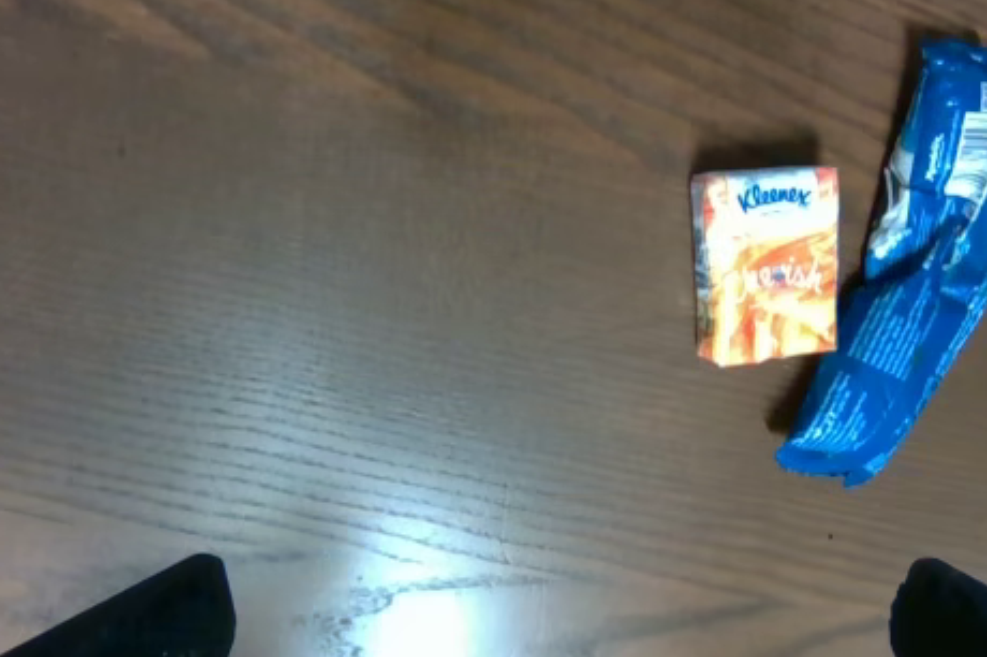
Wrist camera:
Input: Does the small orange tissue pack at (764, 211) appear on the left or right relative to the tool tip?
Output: right
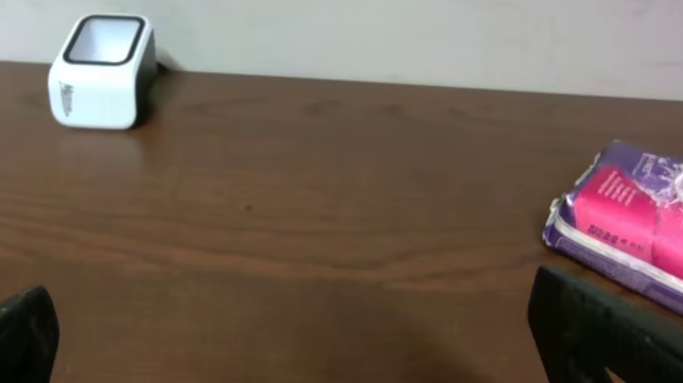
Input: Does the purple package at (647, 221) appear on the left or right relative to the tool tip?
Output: right
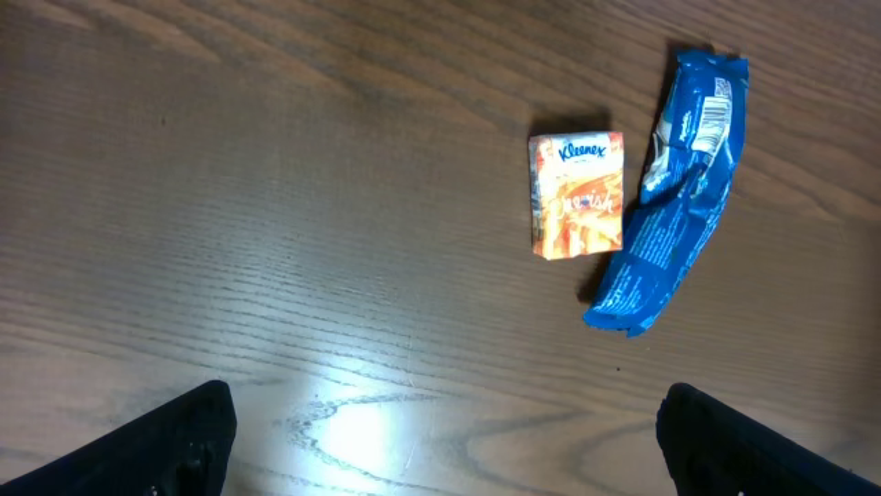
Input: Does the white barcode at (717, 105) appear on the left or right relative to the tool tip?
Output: right
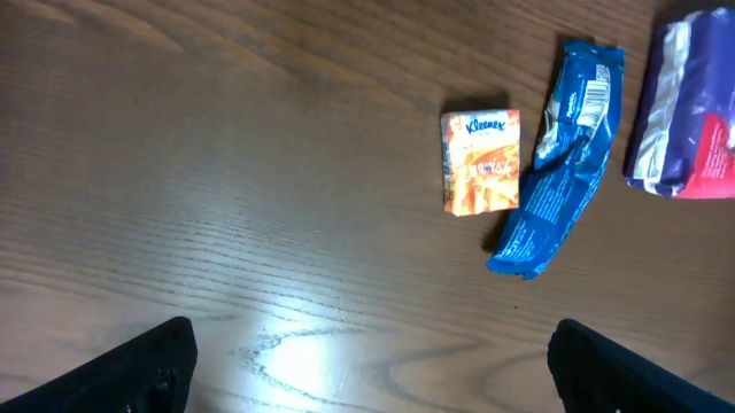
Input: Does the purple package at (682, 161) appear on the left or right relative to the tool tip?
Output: right
